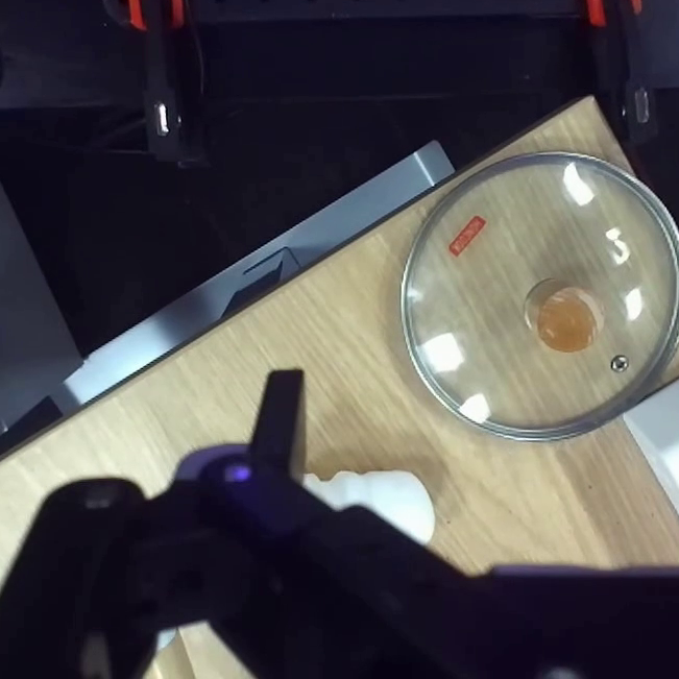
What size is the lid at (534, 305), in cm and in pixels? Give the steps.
Actual size ≈ 17.8 cm
Opposite edges: (439, 401), (649, 191)
Size in pixels = √((649 - 439)² + (401 - 191)²) = 297 px
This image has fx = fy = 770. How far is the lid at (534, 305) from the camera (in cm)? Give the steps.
Distance = focal length × actual size / size in pixels = 770 × 17.8 / 297 = 46.1 cm
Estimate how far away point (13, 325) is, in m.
1.028
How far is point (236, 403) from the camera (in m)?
0.468
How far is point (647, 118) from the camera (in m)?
0.433
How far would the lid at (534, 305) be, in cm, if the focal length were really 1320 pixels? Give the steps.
Distance = focal length × actual size / size in pixels = 1320 × 17.8 / 297 = 79.1 cm
